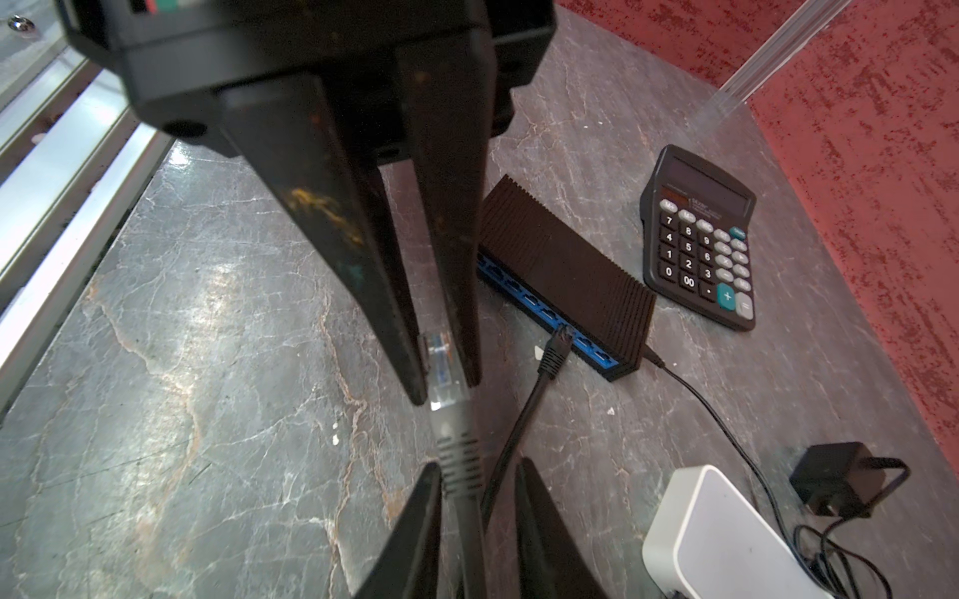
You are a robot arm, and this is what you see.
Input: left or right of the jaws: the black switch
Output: right
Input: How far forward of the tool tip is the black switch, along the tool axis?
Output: around 14.8 cm
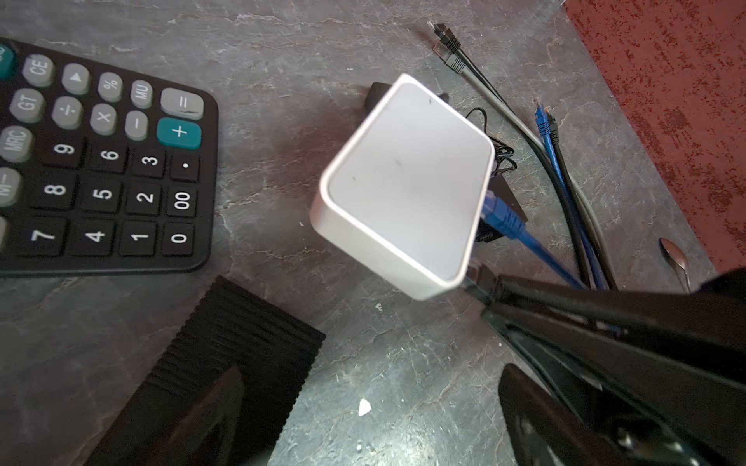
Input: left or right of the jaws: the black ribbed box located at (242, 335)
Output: left
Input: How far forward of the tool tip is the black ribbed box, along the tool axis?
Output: around 3.7 cm
